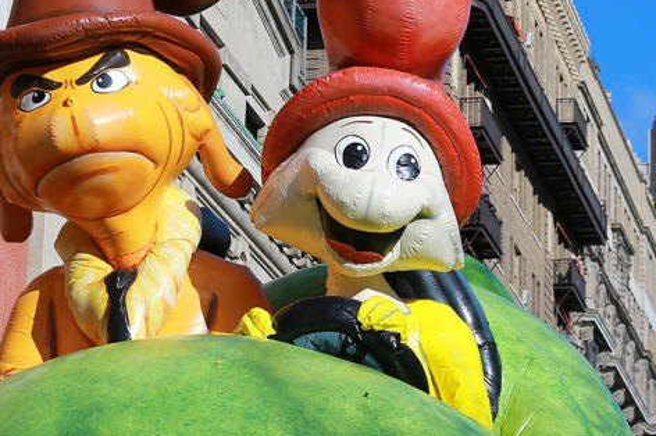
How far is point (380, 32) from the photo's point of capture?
6.40 m

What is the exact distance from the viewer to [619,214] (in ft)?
238

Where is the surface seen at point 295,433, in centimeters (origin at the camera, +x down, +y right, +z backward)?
(46, -7, -438)

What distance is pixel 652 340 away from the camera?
78441 mm

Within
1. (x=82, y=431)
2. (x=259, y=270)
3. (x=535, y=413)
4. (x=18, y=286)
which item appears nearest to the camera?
(x=82, y=431)

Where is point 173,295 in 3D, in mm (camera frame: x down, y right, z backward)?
(235, -471, -6263)

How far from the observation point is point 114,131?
6033 mm

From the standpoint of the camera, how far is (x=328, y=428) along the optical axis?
443 cm

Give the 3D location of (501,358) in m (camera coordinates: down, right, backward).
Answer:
(0.42, 0.52, -6.25)

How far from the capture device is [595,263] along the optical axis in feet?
213

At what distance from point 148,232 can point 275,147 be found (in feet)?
1.59

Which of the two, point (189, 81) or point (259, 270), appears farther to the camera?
point (259, 270)

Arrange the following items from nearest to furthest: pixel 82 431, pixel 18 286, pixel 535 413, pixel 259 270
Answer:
pixel 82 431 < pixel 535 413 < pixel 18 286 < pixel 259 270

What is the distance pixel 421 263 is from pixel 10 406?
203 cm

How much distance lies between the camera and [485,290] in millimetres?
7340

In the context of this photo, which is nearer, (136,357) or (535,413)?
(136,357)

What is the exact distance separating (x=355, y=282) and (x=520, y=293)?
45327mm

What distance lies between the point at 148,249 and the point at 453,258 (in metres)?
0.94

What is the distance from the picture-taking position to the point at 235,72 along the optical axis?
32.6 m

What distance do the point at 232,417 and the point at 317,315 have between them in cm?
119

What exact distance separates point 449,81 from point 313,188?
39.5 metres

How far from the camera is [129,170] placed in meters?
6.11
